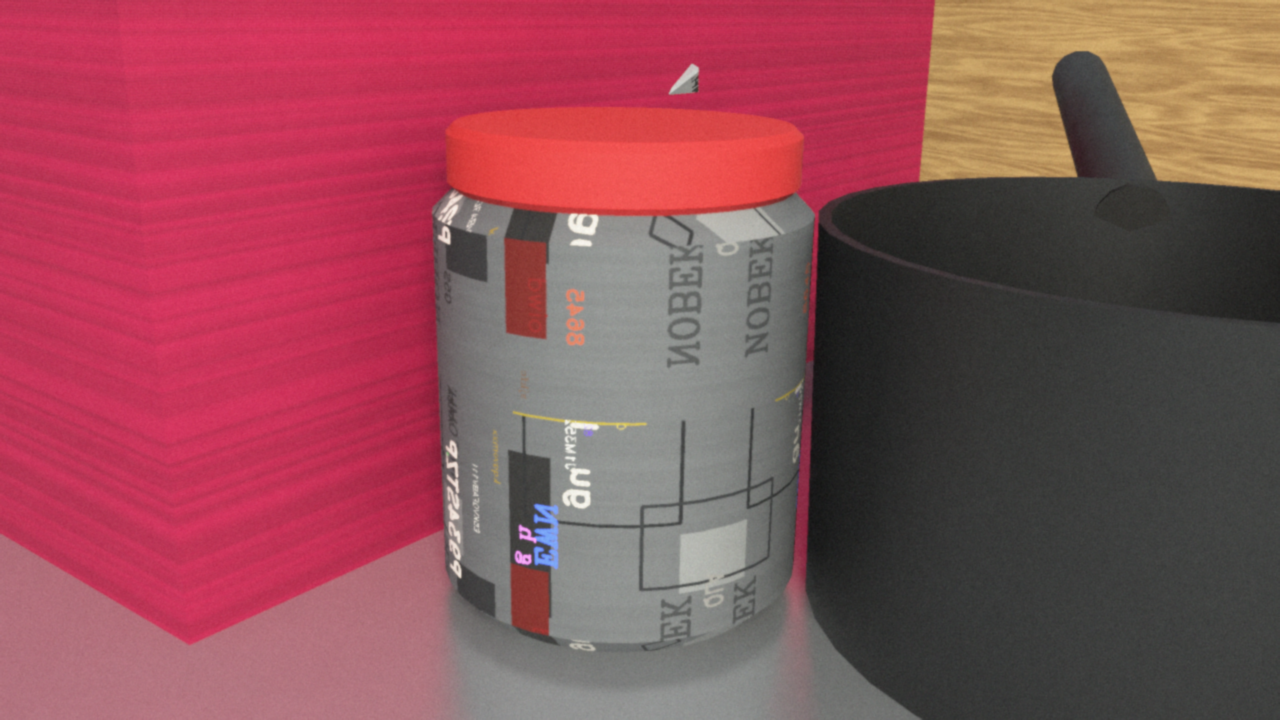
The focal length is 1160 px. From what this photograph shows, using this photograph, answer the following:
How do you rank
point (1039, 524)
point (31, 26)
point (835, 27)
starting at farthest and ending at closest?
1. point (835, 27)
2. point (31, 26)
3. point (1039, 524)

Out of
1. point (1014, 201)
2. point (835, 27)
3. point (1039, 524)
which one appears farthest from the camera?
point (835, 27)

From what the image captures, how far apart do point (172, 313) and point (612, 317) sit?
94mm

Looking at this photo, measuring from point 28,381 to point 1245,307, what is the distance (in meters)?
0.330

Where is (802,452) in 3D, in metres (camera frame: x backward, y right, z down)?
(-0.387, 0.054, 0.031)

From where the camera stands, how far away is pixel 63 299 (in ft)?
0.873

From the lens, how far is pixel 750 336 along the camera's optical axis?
24.8 cm

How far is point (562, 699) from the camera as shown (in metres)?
0.249

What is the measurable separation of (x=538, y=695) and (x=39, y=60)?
0.567 feet

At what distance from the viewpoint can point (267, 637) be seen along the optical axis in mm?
271

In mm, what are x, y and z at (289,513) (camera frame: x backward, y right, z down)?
(-283, -85, 37)

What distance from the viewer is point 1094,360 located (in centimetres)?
20.0

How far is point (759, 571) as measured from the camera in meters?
0.270

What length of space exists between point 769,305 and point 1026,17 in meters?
0.736

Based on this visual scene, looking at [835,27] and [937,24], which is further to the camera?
[937,24]

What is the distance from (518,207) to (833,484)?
94 mm

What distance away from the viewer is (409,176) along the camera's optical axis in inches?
11.50

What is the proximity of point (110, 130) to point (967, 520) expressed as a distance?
0.189 metres

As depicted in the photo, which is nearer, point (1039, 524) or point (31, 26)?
point (1039, 524)

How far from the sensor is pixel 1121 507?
204 millimetres

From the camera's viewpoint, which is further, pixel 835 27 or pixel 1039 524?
pixel 835 27

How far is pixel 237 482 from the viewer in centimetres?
26.9

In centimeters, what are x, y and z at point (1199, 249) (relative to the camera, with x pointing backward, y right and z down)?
(-33.8, 16.3, -3.2)
